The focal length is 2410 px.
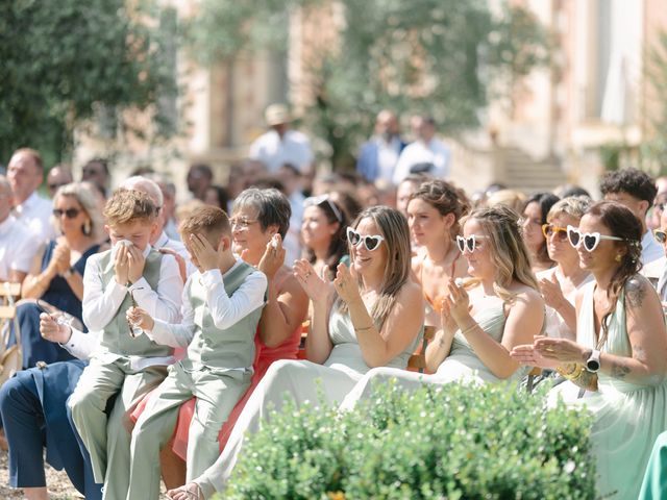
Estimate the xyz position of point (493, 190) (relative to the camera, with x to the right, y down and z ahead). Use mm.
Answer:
(1271, -476, 19172)

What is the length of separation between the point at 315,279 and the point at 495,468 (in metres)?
4.34

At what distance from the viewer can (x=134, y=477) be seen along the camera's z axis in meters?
11.6

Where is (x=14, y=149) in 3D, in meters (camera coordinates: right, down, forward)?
(-3.32, -1.05, 25.08)

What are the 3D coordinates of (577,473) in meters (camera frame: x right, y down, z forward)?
(0.81, 0.74, 8.02)

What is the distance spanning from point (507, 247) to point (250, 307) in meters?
1.26

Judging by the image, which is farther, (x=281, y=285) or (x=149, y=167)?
(x=149, y=167)

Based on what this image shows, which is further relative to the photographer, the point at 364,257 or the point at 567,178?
the point at 567,178

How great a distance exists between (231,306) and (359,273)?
3.77 feet

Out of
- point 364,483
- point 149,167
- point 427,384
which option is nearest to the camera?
point 364,483

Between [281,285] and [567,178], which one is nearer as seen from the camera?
[281,285]

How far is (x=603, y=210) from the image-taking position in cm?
1031

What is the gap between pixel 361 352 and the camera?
467 inches

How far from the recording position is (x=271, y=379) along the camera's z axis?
35.8ft

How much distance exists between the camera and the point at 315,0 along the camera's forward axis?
4562 centimetres

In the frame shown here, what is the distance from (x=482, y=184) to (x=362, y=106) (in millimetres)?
5221

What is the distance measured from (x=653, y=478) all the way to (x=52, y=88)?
56.1ft

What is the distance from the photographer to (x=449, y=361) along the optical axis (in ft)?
37.6

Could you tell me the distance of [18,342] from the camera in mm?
14094

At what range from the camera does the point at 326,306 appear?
39.5 feet

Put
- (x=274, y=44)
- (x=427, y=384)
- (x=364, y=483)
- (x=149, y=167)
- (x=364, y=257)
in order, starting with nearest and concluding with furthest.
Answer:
(x=364, y=483), (x=427, y=384), (x=364, y=257), (x=149, y=167), (x=274, y=44)

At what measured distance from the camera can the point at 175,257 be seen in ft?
41.4

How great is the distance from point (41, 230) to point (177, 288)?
198 inches
